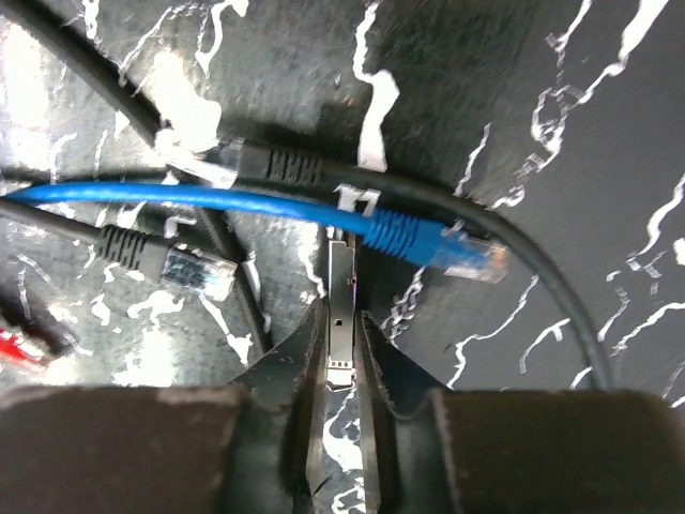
Along the camera's viewing axis, pixel (203, 339) is 16.5 cm out.
Along the camera's viewing axis, pixel (534, 238) is 13.3 cm out.
Along the camera's viewing axis, pixel (391, 412) is 6.5 cm out.
Along the camera's viewing axis, pixel (201, 48) is 11.7 cm out.
